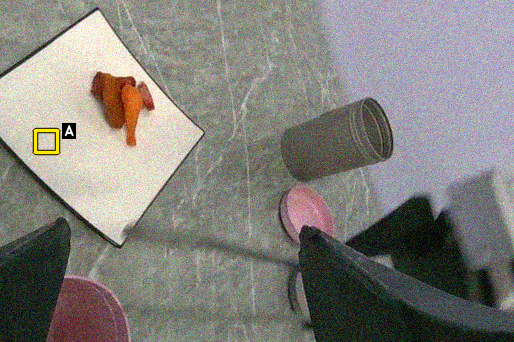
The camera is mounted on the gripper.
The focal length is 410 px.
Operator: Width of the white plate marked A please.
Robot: 8.5 in
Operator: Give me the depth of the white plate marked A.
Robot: The camera is 17.0 in from the white plate marked A.
